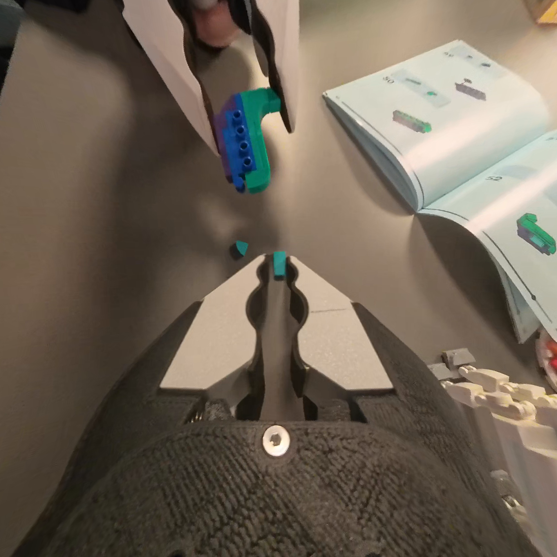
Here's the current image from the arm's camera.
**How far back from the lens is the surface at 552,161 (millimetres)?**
about 178 millimetres

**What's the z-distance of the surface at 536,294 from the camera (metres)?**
about 0.147 metres

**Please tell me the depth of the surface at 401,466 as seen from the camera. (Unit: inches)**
about 1.8 inches

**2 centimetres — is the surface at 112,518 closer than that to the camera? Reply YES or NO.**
NO

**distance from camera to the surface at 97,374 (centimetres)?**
about 12.8 centimetres

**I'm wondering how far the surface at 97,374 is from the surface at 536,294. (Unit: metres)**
about 0.266 metres

